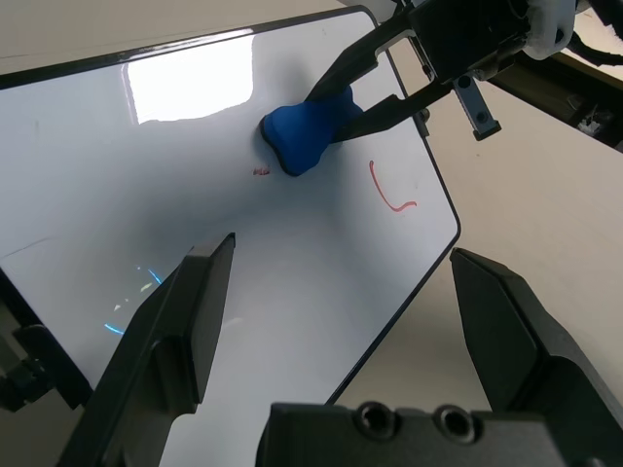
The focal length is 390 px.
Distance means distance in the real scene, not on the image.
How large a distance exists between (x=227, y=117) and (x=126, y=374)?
16.2cm

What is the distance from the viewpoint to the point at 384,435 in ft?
0.187

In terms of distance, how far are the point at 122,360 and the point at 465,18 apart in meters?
0.203

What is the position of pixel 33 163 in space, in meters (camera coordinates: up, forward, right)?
(0.027, 0.141, -0.103)

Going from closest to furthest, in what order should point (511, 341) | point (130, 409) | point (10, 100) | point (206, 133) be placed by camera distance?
point (130, 409) → point (511, 341) → point (10, 100) → point (206, 133)

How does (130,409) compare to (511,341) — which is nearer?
(130,409)

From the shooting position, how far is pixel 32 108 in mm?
142

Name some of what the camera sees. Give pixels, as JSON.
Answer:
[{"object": "eraser", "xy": [302, 136]}]

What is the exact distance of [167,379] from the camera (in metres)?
0.082

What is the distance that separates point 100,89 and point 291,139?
0.327 ft

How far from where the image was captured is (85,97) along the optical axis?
6.09 inches

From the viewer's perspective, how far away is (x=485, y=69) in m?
0.196

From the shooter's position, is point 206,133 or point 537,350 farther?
point 206,133

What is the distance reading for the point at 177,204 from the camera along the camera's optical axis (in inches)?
7.10

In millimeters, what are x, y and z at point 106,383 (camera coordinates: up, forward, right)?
(-26, 68, -36)

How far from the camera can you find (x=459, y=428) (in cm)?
6.0

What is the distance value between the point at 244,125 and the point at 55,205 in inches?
4.05

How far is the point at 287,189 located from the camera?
9.10 inches
